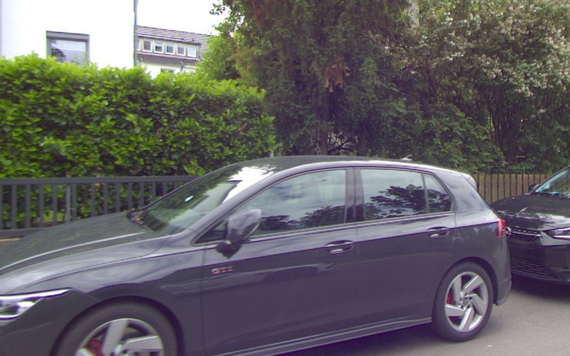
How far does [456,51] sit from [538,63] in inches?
79.1

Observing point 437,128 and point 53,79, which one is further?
point 437,128

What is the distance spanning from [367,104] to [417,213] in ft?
12.8

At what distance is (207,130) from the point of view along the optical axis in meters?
7.07

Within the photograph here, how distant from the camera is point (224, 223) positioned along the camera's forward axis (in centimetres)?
322

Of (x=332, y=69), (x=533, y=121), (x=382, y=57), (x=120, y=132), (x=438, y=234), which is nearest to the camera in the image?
(x=438, y=234)

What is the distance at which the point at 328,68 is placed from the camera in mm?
6925

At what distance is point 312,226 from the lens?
3.58 m

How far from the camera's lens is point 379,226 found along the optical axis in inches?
153

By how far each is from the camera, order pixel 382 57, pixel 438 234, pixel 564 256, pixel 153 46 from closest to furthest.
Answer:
pixel 438 234 → pixel 564 256 → pixel 382 57 → pixel 153 46

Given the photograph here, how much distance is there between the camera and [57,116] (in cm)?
625

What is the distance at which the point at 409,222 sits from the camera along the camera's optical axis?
3961 millimetres

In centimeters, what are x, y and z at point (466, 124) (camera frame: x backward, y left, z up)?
(-896, -326, 92)

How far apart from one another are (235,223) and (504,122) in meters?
9.09

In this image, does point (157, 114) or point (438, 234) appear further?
point (157, 114)

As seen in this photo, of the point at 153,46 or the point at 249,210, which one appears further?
the point at 153,46

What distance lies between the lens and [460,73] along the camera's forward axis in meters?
9.15

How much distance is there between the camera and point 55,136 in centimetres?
651

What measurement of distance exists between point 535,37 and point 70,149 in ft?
25.3

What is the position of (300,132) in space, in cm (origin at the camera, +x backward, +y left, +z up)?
(-730, -23, 61)

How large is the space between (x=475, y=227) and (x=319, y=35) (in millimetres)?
4801

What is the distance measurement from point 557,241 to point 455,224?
178 centimetres

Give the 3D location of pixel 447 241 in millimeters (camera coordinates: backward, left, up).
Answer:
(-4056, -1305, -493)
